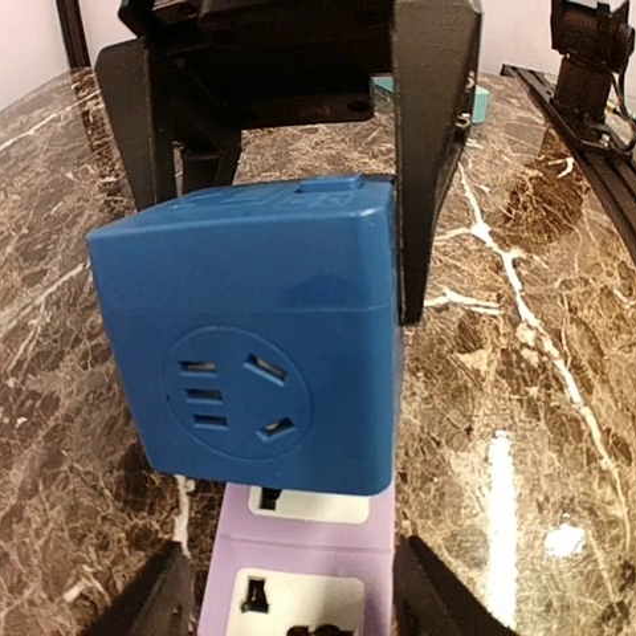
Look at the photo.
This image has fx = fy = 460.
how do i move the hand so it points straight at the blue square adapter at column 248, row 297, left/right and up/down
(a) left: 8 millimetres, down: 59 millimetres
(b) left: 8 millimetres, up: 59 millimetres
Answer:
(b) left: 8 millimetres, up: 59 millimetres
